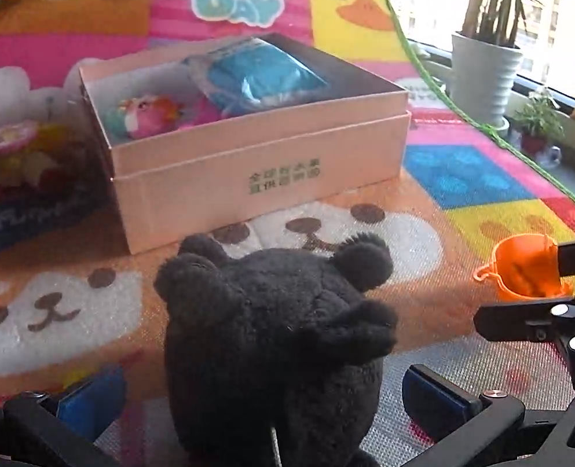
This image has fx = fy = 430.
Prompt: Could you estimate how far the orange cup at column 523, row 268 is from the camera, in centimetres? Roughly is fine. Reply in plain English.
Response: It's roughly 20 centimeters from the lens.

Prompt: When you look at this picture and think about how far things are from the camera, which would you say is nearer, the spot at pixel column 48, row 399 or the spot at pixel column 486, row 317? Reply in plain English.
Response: The spot at pixel column 48, row 399 is closest.

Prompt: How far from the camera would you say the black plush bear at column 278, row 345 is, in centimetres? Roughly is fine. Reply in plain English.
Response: Around 10 centimeters.

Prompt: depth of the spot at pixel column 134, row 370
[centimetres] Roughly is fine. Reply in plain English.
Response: It's 17 centimeters away.

